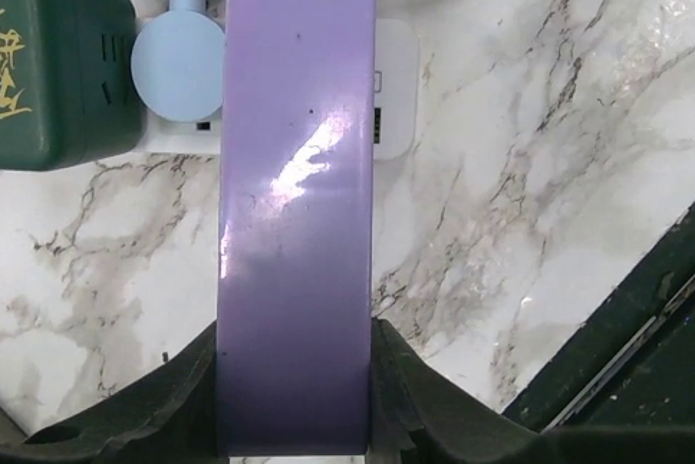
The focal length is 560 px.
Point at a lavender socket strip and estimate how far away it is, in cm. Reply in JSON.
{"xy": [299, 65], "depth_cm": 11.1}
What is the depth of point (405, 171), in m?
0.233
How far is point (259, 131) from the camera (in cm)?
11.1
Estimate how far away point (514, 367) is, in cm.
24.8
